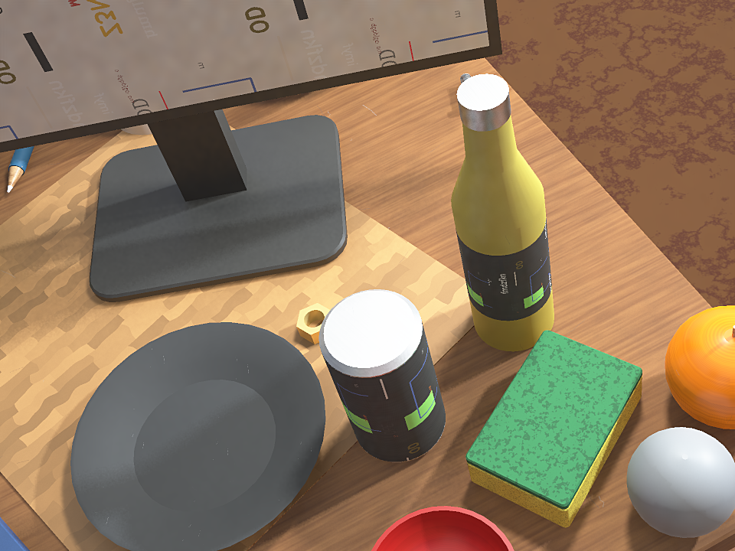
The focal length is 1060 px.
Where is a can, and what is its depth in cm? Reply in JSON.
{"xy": [383, 374], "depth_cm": 64.2}
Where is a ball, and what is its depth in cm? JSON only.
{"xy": [682, 482], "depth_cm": 62.3}
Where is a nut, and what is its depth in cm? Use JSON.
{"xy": [308, 318], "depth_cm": 81.7}
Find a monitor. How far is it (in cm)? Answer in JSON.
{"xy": [181, 101], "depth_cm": 81.0}
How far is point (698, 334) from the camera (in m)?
0.673
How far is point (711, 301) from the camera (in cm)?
174.0
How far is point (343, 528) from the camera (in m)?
0.715
